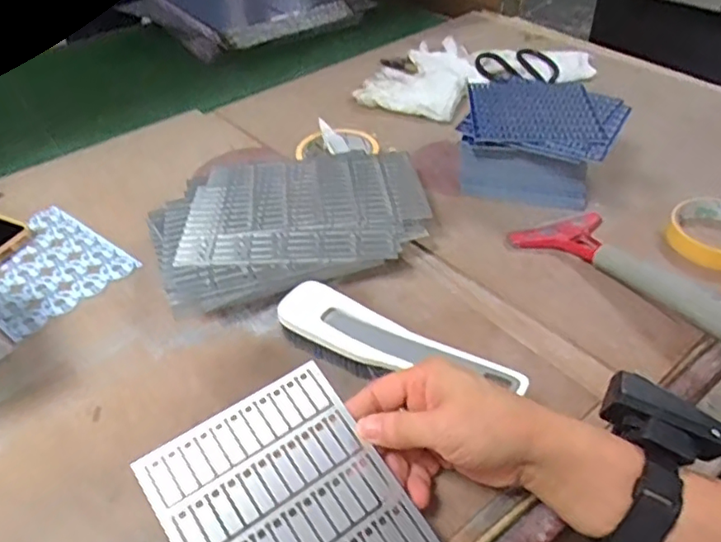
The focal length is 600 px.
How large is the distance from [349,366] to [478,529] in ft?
0.48

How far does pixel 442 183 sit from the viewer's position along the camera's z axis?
659 millimetres

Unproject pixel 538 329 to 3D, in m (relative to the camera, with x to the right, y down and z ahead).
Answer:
(0.145, 0.048, 0.492)

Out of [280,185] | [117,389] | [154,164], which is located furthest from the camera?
[154,164]

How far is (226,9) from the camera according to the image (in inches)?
58.40

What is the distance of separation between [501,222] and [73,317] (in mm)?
403

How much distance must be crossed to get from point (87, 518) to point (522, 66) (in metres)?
0.78

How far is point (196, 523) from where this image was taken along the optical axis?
0.33 metres

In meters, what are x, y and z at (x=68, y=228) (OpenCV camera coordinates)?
(-0.300, -0.044, 0.618)

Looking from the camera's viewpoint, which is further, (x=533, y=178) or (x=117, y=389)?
(x=533, y=178)

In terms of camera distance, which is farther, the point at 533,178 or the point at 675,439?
the point at 533,178

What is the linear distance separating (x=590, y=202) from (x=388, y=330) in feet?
1.02

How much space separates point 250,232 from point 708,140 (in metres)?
0.64

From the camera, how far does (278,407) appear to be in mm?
370

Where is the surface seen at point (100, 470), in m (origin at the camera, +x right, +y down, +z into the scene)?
(-0.176, 0.135, 0.406)

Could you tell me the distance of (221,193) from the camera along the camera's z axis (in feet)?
1.96

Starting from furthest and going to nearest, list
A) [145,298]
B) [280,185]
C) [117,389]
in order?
[280,185] > [145,298] > [117,389]

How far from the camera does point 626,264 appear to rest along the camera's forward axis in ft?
1.74

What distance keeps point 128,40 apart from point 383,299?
0.78m

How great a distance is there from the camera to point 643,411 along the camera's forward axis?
35.8 centimetres

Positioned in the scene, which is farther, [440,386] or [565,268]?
[565,268]

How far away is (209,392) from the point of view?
17.83 inches

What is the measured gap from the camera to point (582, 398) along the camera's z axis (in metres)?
0.44
